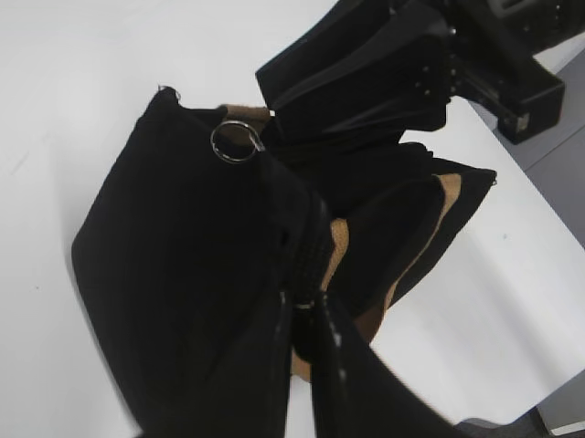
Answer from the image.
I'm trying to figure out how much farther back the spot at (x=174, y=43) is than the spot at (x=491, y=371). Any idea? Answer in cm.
10.0 centimetres
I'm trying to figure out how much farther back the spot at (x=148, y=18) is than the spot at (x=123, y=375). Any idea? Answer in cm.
23.7 centimetres
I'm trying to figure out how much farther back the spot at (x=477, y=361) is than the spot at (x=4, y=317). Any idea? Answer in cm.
12.3 centimetres
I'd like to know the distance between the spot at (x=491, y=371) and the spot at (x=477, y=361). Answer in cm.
1.5 centimetres
